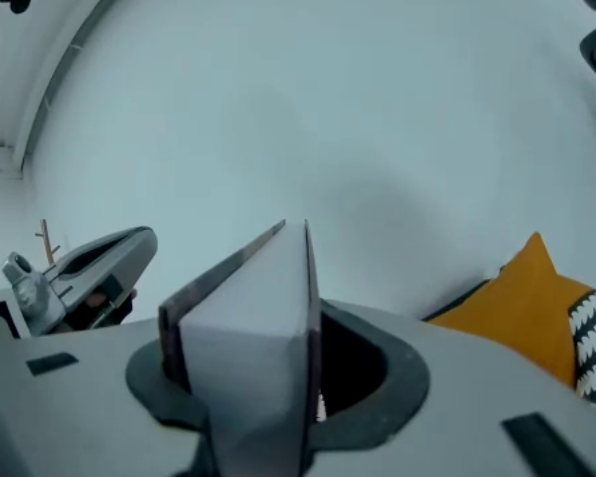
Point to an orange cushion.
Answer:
(523, 306)

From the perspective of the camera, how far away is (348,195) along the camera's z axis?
451mm

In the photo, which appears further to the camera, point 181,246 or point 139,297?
point 139,297

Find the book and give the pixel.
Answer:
(249, 397)

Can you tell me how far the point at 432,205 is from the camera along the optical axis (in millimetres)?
424

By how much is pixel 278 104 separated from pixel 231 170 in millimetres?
206

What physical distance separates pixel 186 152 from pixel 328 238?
457 millimetres

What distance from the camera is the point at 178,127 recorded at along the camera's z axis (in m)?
0.474

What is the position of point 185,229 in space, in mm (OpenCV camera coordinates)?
(-331, -18, 544)

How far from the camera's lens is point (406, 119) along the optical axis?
0.385 meters

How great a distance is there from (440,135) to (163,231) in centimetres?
80.6

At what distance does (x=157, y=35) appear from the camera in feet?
1.312

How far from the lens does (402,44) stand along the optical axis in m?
0.331

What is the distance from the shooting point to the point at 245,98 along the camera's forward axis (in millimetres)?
427

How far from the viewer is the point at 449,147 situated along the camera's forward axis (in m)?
0.384

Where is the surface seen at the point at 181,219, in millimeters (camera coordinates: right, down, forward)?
(-344, -45, 540)

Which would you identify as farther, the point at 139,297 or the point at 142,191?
the point at 139,297

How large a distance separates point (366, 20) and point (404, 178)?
424 millimetres
